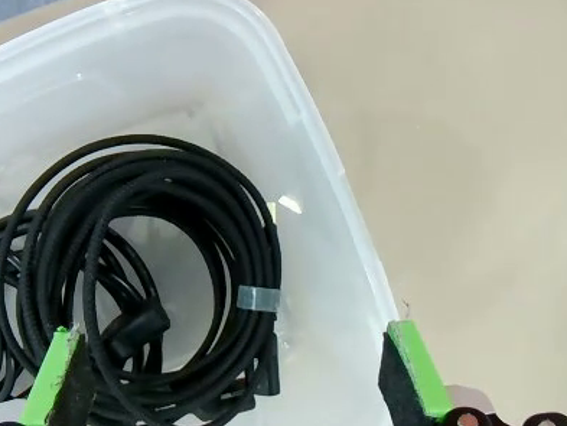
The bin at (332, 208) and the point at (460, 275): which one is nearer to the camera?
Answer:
The bin at (332, 208)
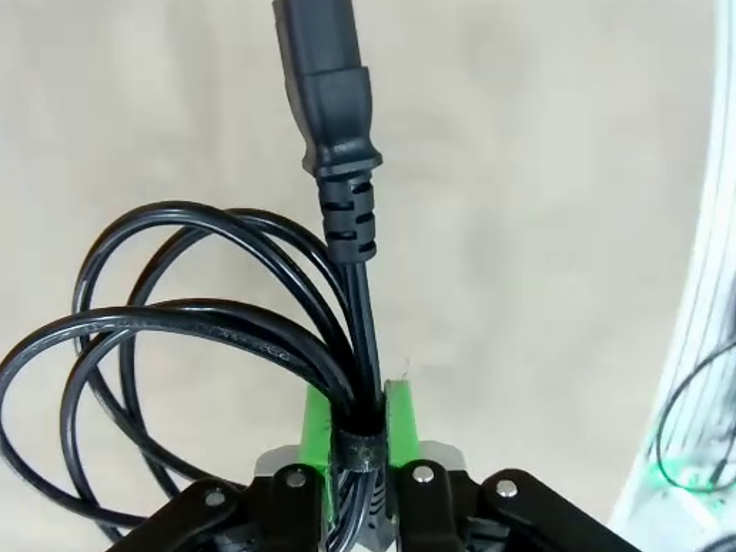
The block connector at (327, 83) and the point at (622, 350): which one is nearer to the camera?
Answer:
The block connector at (327, 83)
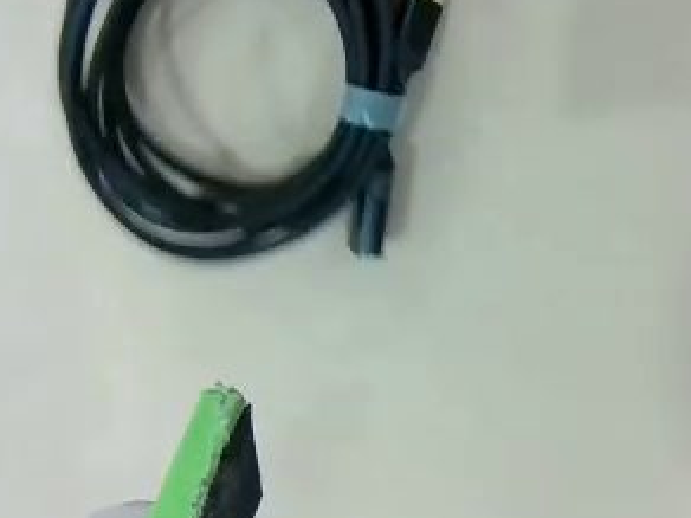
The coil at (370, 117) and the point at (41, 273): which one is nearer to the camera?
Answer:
The coil at (370, 117)
